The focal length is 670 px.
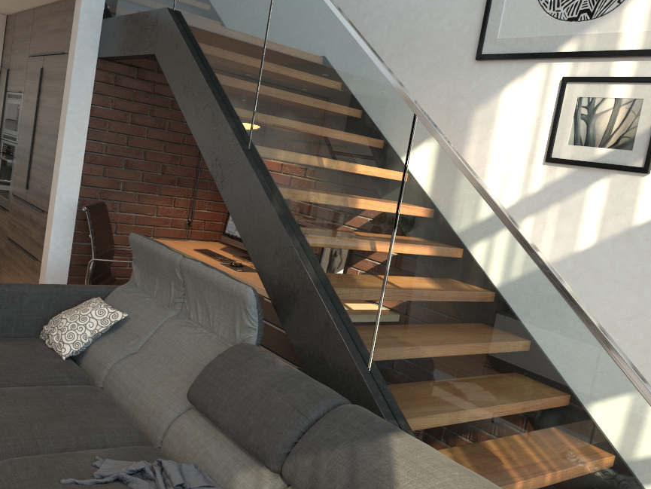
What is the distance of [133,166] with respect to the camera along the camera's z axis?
500cm

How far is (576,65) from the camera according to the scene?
314cm

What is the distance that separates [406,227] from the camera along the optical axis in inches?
91.7

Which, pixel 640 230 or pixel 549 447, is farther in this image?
pixel 640 230

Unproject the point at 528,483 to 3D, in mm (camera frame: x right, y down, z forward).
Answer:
(576, 676, 1905)

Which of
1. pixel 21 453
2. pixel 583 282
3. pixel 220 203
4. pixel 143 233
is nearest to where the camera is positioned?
pixel 21 453

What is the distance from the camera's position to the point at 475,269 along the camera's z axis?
2.09 metres

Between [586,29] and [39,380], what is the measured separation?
294cm

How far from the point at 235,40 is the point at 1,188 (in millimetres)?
4342

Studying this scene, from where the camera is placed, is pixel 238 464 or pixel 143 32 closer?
pixel 238 464

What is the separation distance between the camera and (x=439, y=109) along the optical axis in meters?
3.78

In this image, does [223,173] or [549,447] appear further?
[223,173]

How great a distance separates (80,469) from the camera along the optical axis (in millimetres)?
2187

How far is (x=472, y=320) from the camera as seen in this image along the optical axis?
209 cm

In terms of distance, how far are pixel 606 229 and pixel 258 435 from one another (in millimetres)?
1800

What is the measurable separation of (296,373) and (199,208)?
10.5ft

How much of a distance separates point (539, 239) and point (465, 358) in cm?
134

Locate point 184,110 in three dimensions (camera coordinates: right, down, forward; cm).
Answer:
(-77, -73, 360)

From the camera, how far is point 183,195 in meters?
5.30

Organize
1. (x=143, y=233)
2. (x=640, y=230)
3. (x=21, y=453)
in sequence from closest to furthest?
(x=21, y=453) < (x=640, y=230) < (x=143, y=233)

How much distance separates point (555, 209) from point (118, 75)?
3226mm

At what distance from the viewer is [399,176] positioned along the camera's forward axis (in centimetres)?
237

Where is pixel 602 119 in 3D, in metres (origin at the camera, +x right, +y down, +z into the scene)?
(1.25, -0.56, 3.01)
